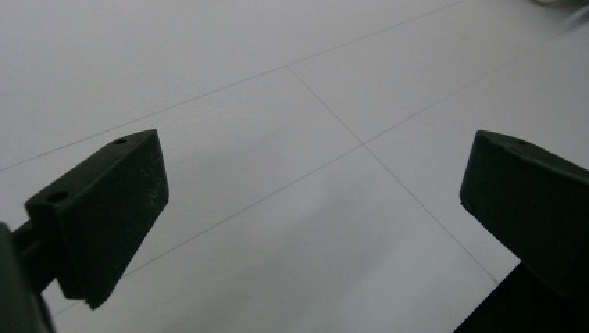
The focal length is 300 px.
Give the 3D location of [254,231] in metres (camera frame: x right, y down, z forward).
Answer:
(-0.021, 0.035, 0.162)

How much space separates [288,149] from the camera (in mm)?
195

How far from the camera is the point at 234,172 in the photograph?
0.594 feet

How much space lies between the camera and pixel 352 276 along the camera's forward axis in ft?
0.505

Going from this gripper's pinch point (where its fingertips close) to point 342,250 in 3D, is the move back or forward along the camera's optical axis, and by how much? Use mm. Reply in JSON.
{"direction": "forward", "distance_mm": 54}

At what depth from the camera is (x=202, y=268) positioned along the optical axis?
0.149 metres

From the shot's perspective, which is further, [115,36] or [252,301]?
[115,36]

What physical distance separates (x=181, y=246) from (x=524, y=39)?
360 mm

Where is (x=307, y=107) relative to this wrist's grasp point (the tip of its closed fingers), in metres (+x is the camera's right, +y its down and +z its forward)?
(0.005, -0.038, 0.110)

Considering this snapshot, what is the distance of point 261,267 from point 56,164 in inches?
5.23

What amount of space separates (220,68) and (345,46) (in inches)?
4.34

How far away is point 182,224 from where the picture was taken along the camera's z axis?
0.526 feet

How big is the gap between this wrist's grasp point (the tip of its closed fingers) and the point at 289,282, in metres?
0.075

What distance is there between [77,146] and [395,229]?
19.4 cm

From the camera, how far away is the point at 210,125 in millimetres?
199

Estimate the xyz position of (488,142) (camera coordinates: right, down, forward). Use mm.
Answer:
(49, -6, 76)

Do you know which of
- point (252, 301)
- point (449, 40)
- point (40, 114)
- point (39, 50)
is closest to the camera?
point (252, 301)

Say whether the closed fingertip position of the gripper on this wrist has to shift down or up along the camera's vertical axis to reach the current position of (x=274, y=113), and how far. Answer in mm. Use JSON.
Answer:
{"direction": "up", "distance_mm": 33}

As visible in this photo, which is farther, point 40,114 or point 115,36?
point 115,36

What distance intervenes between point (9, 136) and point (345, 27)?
0.867 feet

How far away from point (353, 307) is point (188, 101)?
0.542 ft

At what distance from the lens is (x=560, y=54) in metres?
0.286

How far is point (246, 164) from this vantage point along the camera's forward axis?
0.185 m

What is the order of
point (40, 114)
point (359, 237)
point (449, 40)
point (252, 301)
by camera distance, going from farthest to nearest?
1. point (449, 40)
2. point (40, 114)
3. point (359, 237)
4. point (252, 301)

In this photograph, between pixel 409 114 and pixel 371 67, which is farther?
pixel 371 67

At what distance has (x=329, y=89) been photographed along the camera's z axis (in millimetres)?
230

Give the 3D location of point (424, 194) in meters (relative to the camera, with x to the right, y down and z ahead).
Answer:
(0.080, 0.017, 0.186)
